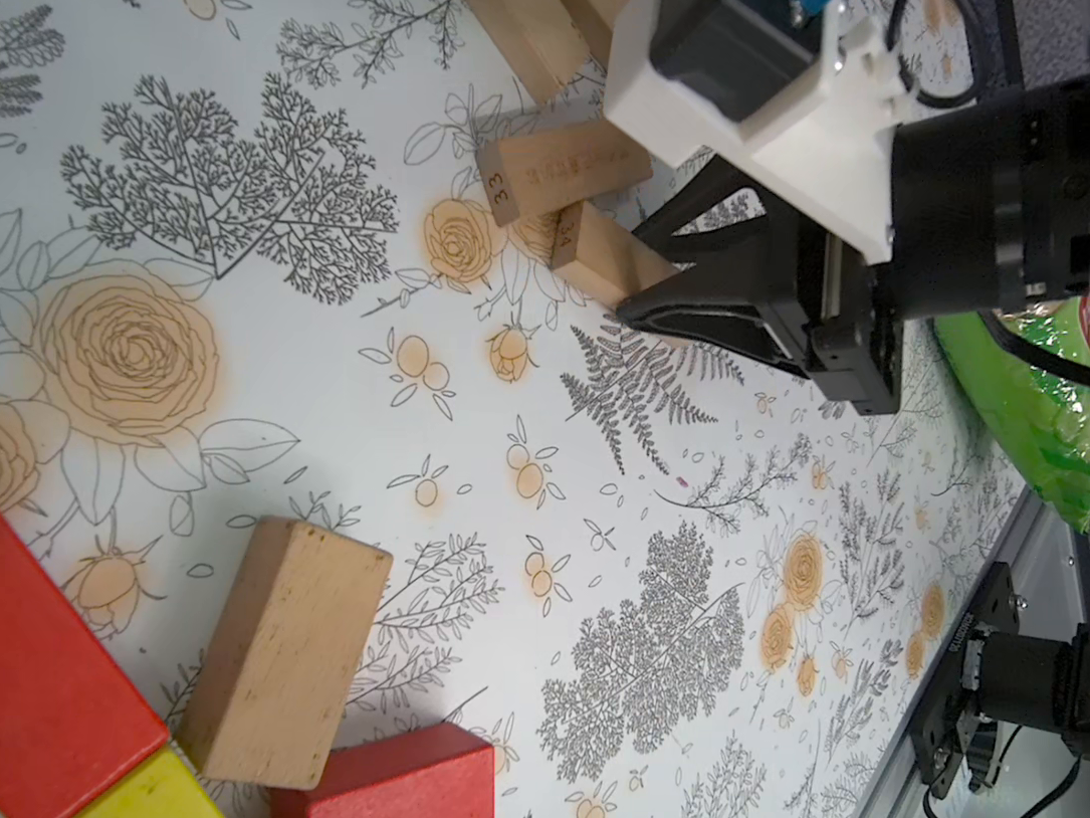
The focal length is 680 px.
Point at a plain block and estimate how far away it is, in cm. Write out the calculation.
Pixel: (302, 601)
Opposite edges: (214, 634), (351, 684)
Size in the image = √((351 - 214)² + (684 - 634)²) = 146 px
Real size ≈ 3.8 cm
Depth = focal length · real size / size in the image = 680 · 3.8 / 146 = 17.7 cm
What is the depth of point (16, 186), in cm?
15.6
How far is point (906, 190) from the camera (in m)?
0.199
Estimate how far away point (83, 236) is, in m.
0.165
